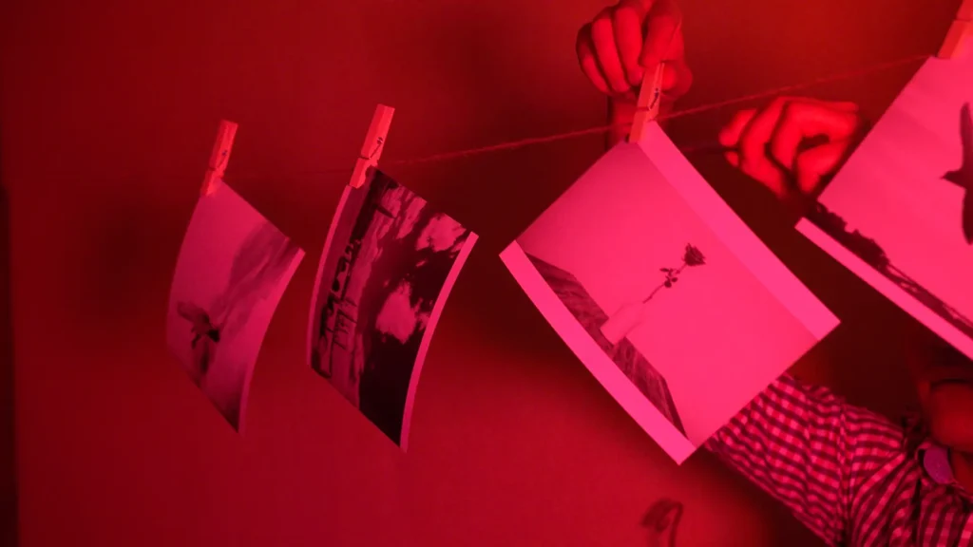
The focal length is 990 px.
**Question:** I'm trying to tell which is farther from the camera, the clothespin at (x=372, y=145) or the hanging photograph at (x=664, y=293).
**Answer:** clothespin

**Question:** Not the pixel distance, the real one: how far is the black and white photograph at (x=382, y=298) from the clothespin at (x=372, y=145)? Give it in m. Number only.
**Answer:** 0.135

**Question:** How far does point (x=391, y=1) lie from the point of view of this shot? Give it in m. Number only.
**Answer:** 1.119

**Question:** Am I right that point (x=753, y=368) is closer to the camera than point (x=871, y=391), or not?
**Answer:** yes

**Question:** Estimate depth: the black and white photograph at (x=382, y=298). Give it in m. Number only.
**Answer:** 0.860

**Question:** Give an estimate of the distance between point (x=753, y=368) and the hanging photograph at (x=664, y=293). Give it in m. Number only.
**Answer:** 0.084

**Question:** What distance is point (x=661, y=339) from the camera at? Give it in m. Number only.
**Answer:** 0.735

